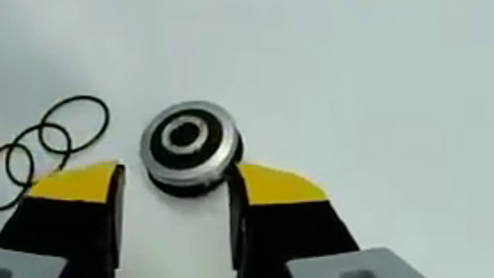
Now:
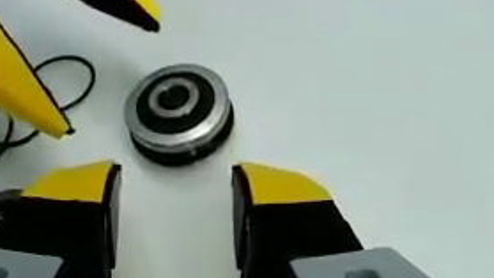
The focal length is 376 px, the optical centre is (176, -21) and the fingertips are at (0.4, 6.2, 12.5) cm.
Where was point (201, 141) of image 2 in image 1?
[211, 174]
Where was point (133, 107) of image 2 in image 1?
[147, 144]
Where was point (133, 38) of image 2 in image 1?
[142, 74]
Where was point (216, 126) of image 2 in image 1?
[226, 159]
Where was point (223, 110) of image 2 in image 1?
[232, 144]
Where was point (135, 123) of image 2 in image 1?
[150, 159]
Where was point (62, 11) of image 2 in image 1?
[72, 49]
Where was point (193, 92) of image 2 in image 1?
[203, 129]
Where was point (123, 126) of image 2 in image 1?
[138, 162]
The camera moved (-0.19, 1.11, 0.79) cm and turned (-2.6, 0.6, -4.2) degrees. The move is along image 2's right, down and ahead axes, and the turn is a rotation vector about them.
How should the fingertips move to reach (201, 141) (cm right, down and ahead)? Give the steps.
Match in image 1: (211, 174)
Lens distortion: too large to triangulate
Depth by eye ≈ 12.8 cm
Right of the camera ≈ 0.9 cm
Down from the camera ≈ 5.9 cm
From the fingertips = (right, down, depth) - fingertips = (0.9, 5.9, 12.8) - (0.4, 6.2, 12.5) = (0.5, -0.3, 0.3) cm
Between the fingers? yes
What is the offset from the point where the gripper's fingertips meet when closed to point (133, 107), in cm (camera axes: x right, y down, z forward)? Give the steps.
Match in image 1: (147, 144)
Lens distortion: too large to triangulate
Depth by eye ≈ 14.5 cm
Right of the camera ≈ -1.7 cm
Down from the camera ≈ 5.2 cm
From the fingertips = (right, down, depth) - fingertips = (-1.7, 5.2, 14.5) - (0.4, 6.2, 12.5) = (-2.1, -1.0, 2.0) cm
Between the fingers? no
